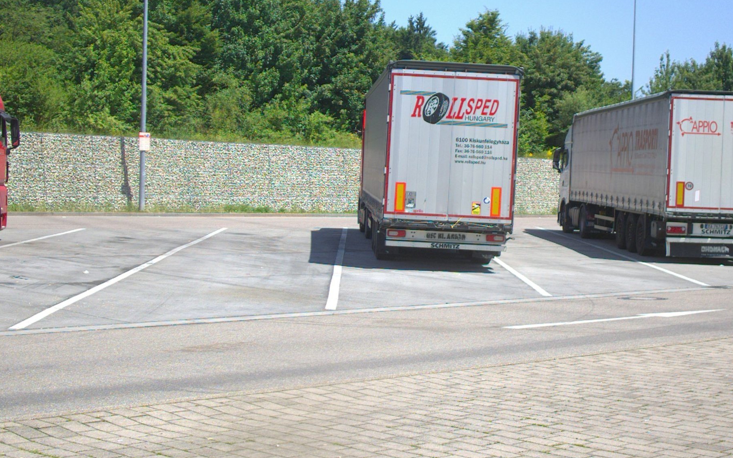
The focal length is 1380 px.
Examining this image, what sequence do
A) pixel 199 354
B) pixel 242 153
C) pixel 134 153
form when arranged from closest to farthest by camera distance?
pixel 199 354, pixel 134 153, pixel 242 153

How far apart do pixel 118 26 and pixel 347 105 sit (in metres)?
11.5

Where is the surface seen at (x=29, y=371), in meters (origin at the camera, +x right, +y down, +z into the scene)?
(-2.88, 1.20, 11.78)

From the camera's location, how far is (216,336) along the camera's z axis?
1504 cm

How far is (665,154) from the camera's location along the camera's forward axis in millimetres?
33220

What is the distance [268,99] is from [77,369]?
45.4 metres

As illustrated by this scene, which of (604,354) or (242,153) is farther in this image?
(242,153)

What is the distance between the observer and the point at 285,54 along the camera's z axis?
5767cm

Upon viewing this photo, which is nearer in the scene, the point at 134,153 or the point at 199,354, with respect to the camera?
the point at 199,354

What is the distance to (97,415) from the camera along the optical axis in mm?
8461

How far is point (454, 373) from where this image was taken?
10748 mm

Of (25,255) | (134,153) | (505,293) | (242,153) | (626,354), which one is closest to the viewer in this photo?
(626,354)

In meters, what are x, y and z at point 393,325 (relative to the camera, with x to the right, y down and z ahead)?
(0.33, 1.16, 16.75)

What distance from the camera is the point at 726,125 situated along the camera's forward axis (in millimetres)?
31889

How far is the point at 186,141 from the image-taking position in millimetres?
50142

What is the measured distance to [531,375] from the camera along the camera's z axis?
10853 millimetres

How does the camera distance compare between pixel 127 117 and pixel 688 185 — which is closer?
pixel 688 185

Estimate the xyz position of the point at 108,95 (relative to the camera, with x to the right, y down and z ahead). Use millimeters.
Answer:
(-9402, -4824, 50358)

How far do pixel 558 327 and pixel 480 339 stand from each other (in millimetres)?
2002

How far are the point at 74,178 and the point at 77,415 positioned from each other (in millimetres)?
39044

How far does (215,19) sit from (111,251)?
29.6 meters

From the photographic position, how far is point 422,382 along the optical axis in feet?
33.7

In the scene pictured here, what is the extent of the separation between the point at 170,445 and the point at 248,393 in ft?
9.21
